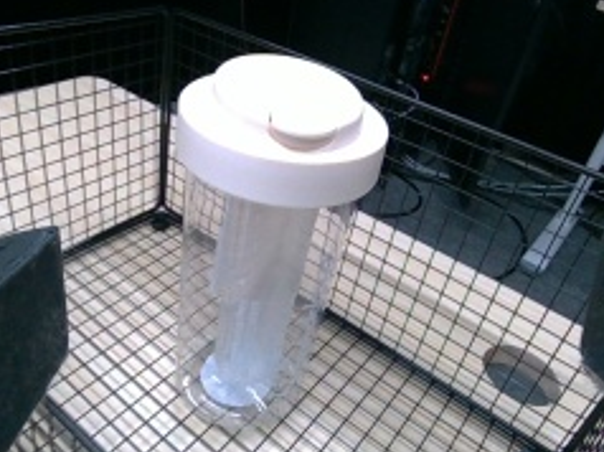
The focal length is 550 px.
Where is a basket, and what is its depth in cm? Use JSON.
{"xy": [427, 394], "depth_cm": 33.0}
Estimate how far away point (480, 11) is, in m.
1.509
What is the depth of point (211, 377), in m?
0.265
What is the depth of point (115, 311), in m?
0.349
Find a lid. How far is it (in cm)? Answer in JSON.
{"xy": [282, 138], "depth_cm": 18.9}
